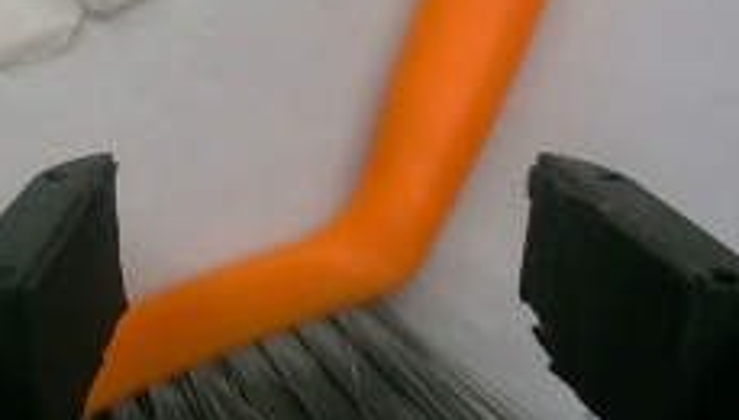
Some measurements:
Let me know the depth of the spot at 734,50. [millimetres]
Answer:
Depth: 165 millimetres.
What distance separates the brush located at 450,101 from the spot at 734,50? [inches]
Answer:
2.6 inches
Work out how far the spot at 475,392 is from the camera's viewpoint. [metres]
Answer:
Approximately 0.155 metres.
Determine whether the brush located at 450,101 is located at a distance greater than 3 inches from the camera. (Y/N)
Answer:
Y
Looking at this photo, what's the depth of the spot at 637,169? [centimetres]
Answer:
Looks like 16.2 centimetres.
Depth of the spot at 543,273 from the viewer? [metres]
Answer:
That's 0.102 metres.
